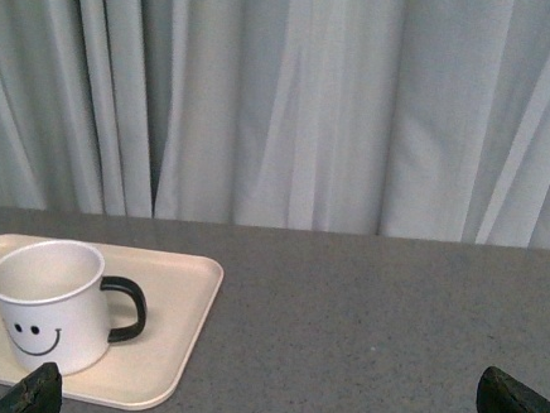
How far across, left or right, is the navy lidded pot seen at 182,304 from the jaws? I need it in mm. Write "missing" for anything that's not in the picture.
missing
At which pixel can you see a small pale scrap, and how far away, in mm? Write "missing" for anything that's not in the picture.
missing
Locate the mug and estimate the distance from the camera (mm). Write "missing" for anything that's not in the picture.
54,303, 384 mm
